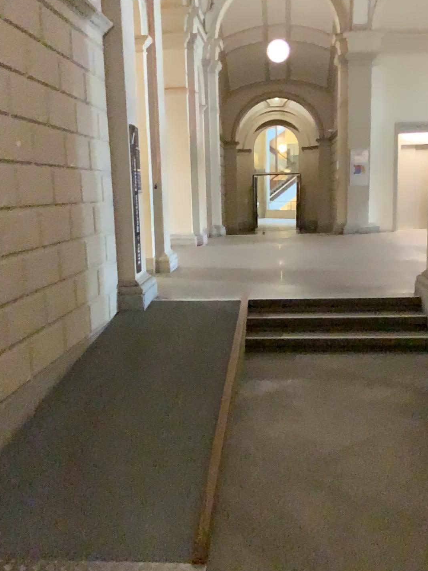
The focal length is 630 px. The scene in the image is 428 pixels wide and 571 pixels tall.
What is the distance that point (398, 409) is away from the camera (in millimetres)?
4410

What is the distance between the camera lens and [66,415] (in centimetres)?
408

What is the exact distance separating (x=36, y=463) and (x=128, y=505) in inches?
27.7

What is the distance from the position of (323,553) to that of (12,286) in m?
2.33

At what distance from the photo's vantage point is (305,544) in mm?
2793

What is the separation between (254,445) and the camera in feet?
12.7

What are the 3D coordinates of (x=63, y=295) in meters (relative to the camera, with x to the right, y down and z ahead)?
(-1.14, 0.08, 4.82)

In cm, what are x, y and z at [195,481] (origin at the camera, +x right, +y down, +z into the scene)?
(-10, 101, 327)

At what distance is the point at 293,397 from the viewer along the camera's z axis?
4.73 meters

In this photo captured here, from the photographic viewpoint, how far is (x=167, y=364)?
4923 millimetres

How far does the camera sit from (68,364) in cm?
488

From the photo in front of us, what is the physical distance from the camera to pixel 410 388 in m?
4.84

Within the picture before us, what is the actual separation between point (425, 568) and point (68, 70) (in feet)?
14.0

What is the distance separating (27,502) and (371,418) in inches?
90.4

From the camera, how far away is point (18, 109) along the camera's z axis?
3976 mm

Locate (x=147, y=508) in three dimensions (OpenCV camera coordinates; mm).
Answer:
(-322, 1072, 3047)
